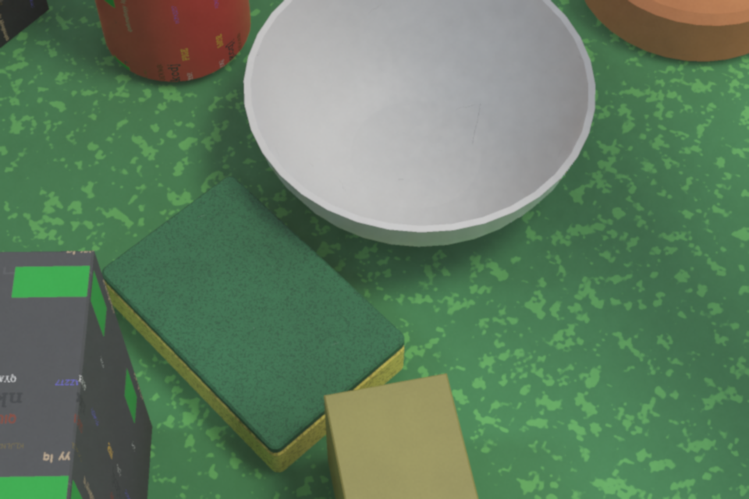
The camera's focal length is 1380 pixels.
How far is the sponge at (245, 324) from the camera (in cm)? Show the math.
Real size ≈ 7.7 cm
Edge pixels: (187, 381), (317, 255)
Size in pixels = sqrt((317 - 187)^2 + (381 - 255)^2) = 181 px
Depth = focal length * real size / size in pixels = 1380 * 7.7 / 181 = 58.7 cm
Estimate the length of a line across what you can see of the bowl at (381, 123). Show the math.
Real size ≈ 14.7 cm
Edge pixels: (250, 123), (591, 123)
Size in pixels = 591 - 250 = 341 px
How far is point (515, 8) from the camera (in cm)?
64.4
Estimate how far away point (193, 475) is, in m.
0.572
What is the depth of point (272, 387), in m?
0.563
